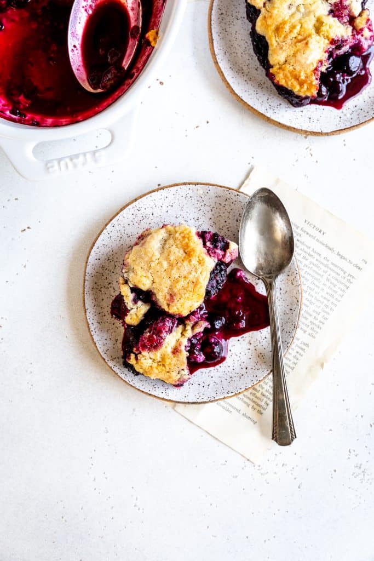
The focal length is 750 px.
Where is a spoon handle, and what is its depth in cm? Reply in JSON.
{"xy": [278, 376], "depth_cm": 57.8}
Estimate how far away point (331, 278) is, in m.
0.614
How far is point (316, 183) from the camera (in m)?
0.614
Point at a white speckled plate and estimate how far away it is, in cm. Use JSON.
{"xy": [200, 217], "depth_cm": 59.0}
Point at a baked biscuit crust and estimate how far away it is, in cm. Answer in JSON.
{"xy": [170, 268], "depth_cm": 56.0}
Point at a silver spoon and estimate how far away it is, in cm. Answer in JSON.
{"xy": [268, 264], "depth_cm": 58.6}
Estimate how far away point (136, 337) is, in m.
0.573
